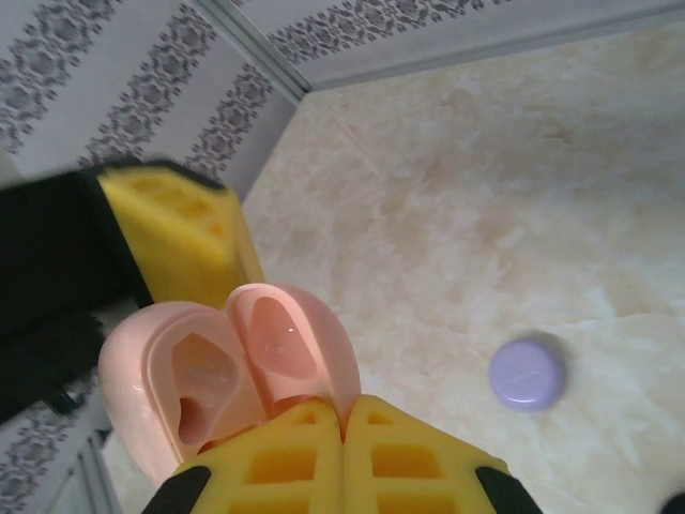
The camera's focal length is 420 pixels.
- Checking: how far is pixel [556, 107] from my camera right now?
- 39.0 cm
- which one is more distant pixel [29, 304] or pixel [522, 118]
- pixel [522, 118]
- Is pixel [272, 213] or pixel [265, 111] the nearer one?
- pixel [272, 213]
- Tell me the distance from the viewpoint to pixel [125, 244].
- 13.2 cm
